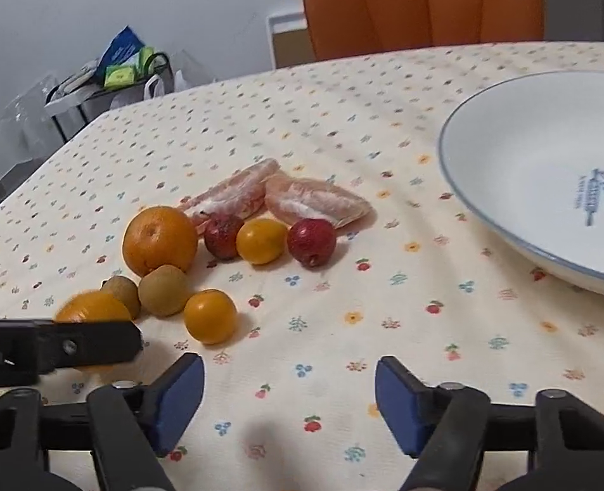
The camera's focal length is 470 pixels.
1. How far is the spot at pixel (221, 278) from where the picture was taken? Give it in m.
0.256 meters
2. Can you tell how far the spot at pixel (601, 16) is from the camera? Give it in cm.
144.0 centimeters
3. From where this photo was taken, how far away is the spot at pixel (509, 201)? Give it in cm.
23.6 centimeters
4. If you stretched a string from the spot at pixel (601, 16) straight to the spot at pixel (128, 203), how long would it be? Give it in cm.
193.1 centimeters
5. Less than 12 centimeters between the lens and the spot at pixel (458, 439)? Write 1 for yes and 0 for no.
1
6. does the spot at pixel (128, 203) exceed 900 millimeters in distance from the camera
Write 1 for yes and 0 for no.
0
